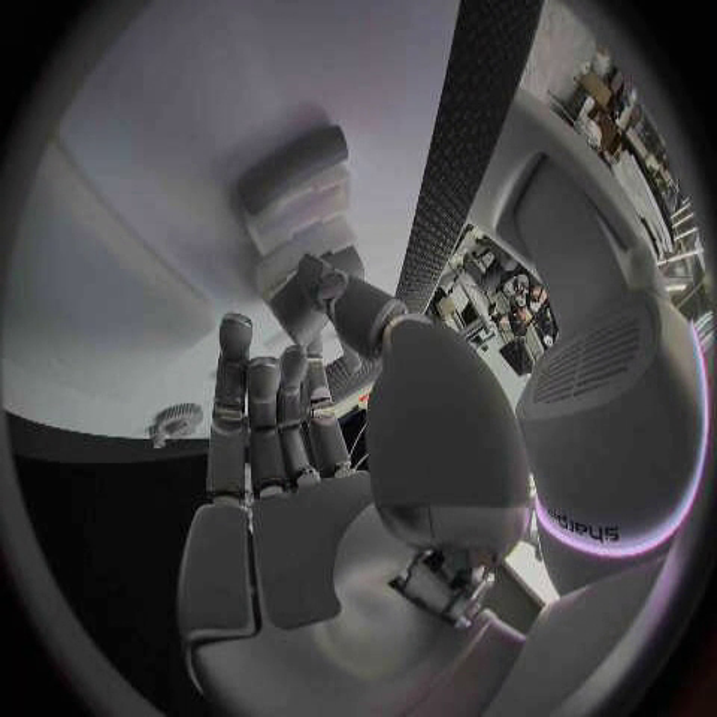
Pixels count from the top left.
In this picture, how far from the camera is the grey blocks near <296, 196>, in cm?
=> about 8.4 cm
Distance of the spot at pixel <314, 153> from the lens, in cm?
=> about 7.2 cm
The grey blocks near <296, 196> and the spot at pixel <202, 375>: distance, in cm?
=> about 16.9 cm
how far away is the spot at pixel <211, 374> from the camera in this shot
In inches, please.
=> about 6.9 in
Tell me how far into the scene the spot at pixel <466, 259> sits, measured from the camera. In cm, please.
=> about 187.1 cm
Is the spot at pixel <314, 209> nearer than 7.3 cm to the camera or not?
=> no
